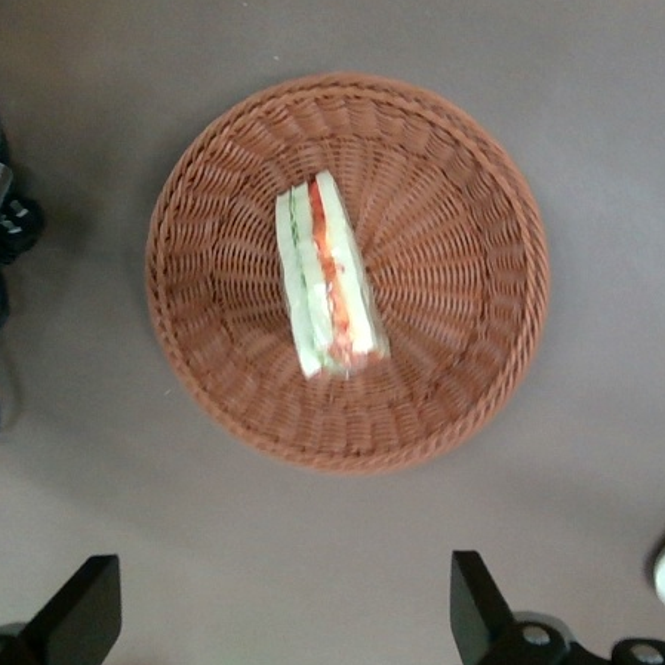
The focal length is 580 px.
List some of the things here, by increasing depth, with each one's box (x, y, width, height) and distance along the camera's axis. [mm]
wrapped sandwich: [275, 172, 113, 206], 361 mm
brown wicker basket: [147, 74, 401, 398], 445 mm

